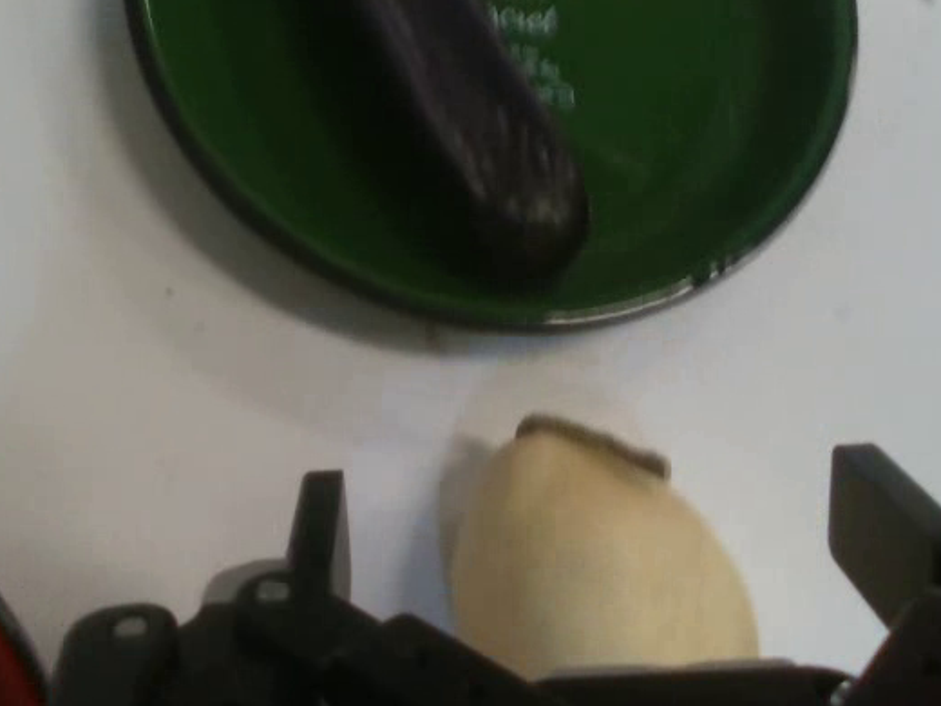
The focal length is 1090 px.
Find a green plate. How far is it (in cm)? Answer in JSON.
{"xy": [674, 8], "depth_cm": 37.1}
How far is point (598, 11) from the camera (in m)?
0.368
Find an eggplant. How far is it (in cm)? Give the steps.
Location: (509, 163)
Opposite edges: (397, 88), (498, 35)
Size in the image = √((498 − 397)² + (88 − 35)²) = 114 px
Real size ≈ 3.3 cm
Distance = focal length × real size / size in the image = 1090 × 3.3 / 114 = 31.6 cm
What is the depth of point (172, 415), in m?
0.311
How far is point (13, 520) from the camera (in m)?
0.298
